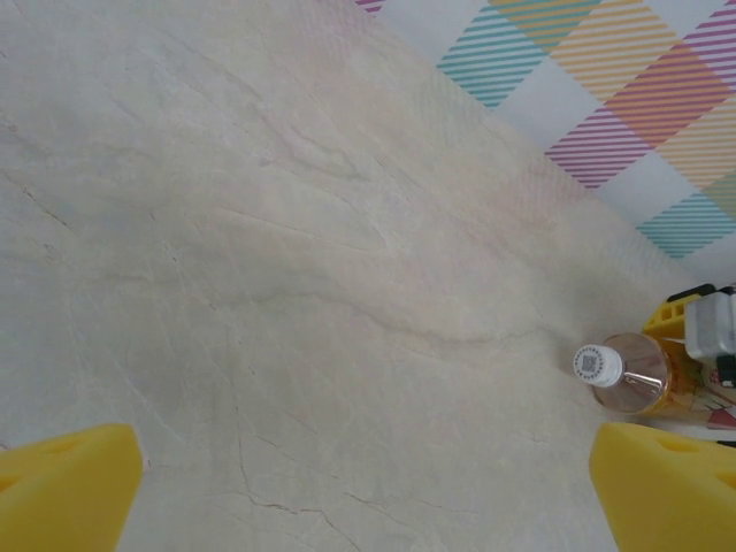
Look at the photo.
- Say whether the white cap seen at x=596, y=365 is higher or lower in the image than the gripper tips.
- higher
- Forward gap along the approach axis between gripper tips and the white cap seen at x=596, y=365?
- 19.7 centimeters
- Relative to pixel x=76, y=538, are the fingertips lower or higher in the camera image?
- higher
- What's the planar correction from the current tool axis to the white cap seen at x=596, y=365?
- right: 17.1 centimeters, down: 12.8 centimeters
